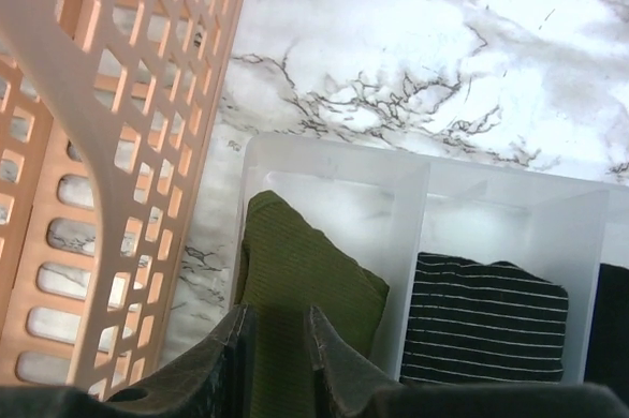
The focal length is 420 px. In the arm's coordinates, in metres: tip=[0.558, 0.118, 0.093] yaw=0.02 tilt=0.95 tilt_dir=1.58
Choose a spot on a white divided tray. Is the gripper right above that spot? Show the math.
White divided tray: pixel (386, 206)
Going straight down, the gripper lands at: (281, 313)
Error right in the picture ≈ 0.054 m
Error up in the picture ≈ 0.052 m
Picture right, in the arm's axes = (cos(yaw), sin(yaw)) = (cos(0.02), sin(0.02)) = (1.000, 0.020)
Picture up, in the arm's axes = (-sin(yaw), cos(yaw)) = (-0.020, 1.000)
Move = error right × picture right + error up × picture up = 0.054 × (1.000, 0.020) + 0.052 × (-0.020, 1.000) = (0.053, 0.053) m
Goal = tip + move = (0.558, 0.118) + (0.053, 0.053) = (0.611, 0.171) m
Length of the move = √(0.053² + 0.053²) = 0.075 m
Lined up (within 0.02 m)? 0.075 ≥ 0.02, so no
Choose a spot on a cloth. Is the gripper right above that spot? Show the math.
Cloth: pixel (484, 322)
Going straight down, the gripper lands at: (281, 313)
Error right in the picture ≈ 0.081 m
Error up in the picture ≈ -0.006 m
Picture right, in the arm's axes = (cos(yaw), sin(yaw)) = (cos(0.02), sin(0.02)) = (1.000, 0.020)
Picture up, in the arm's axes = (-sin(yaw), cos(yaw)) = (-0.020, 1.000)
Move = error right × picture right + error up × picture up = 0.081 × (1.000, 0.020) + (-0.006) × (-0.020, 1.000) = (0.081, -0.004) m
Goal = tip + move = (0.558, 0.118) + (0.081, -0.004) = (0.639, 0.114) m
Length of the move = √(0.081² + (-0.004)²) = 0.081 m
Lined up (within 0.02 m)? 0.081 ≥ 0.02, so no
